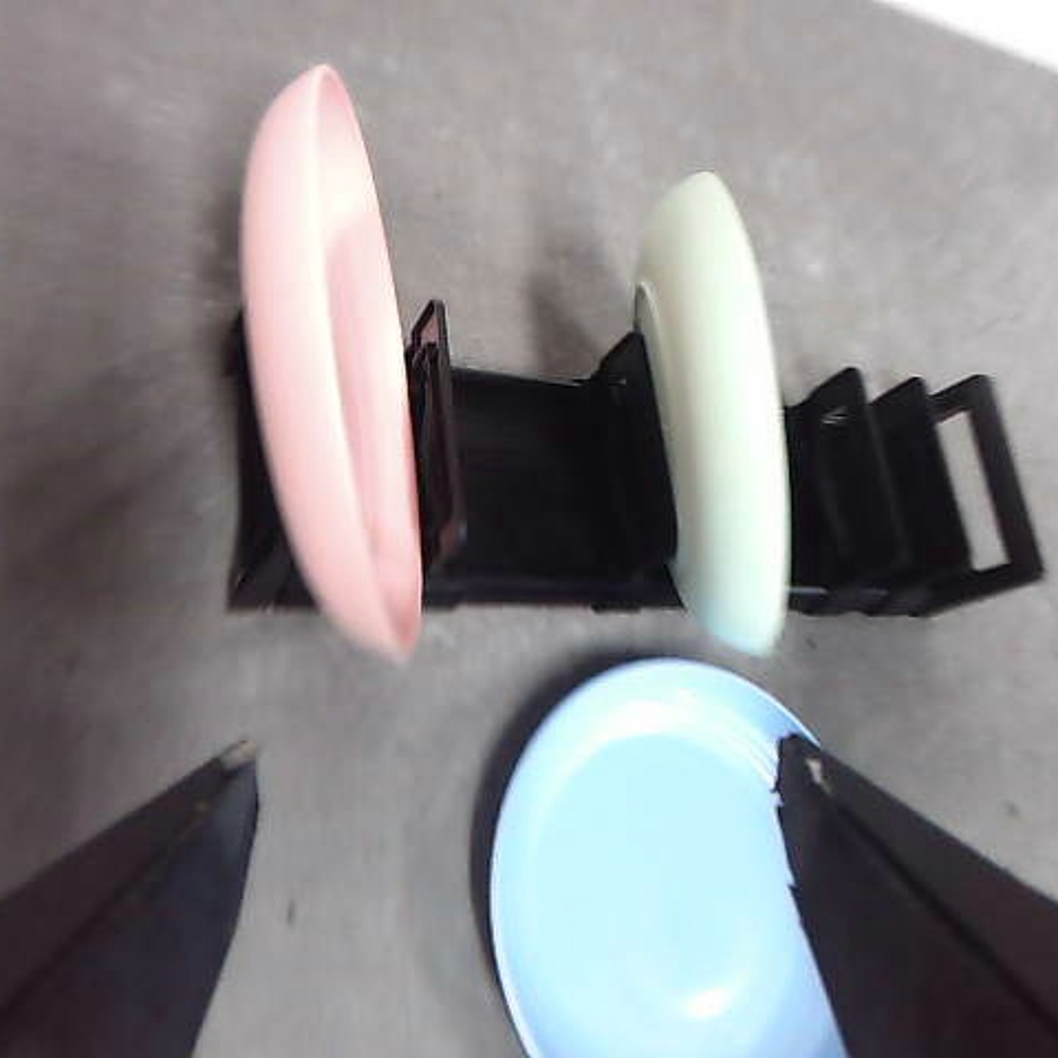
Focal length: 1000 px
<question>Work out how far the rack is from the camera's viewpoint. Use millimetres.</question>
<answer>Roughly 541 mm.</answer>
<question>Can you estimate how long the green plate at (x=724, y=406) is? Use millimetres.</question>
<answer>It measures roughly 180 mm.</answer>
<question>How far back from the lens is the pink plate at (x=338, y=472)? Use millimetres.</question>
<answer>Depth: 269 mm.</answer>
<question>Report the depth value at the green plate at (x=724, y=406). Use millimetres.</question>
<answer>Approximately 332 mm.</answer>
